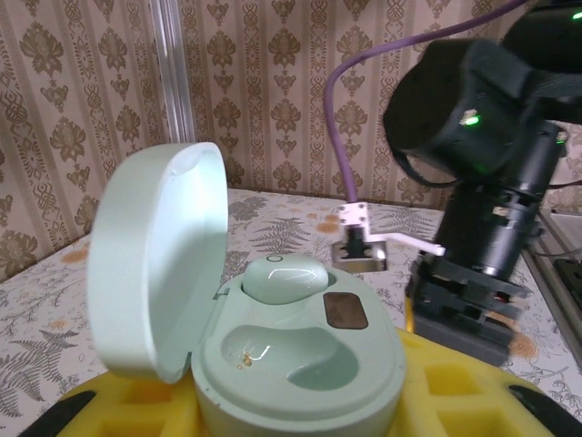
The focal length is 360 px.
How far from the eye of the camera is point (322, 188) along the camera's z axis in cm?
81.0

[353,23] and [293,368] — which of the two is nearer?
[293,368]

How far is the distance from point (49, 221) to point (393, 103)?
57.6 cm

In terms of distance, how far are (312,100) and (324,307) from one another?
0.712 metres

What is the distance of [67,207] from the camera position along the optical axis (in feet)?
1.947

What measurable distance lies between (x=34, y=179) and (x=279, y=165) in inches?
18.34

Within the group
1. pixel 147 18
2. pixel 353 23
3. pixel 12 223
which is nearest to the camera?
pixel 12 223

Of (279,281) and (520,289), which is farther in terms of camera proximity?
(520,289)

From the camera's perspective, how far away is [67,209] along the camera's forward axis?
594mm

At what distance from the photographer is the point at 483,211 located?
9.11 inches

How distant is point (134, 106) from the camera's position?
0.714 m

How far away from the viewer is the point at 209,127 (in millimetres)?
833

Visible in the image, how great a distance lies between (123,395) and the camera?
0.198ft

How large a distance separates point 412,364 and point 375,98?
27.49 inches

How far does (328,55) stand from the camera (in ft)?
2.266

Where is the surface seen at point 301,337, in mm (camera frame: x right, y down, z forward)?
(1, 22, 67)

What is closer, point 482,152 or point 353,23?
point 482,152

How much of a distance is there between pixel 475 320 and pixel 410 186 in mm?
563

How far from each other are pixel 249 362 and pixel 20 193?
60.5 cm

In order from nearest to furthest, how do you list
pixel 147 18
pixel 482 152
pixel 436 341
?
pixel 482 152, pixel 436 341, pixel 147 18

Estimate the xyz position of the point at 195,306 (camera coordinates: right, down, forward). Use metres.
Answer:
(-0.023, 0.020, 0.082)

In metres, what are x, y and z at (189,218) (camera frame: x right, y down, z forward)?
(-0.025, 0.000, 0.086)

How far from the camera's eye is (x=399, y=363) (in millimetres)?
61
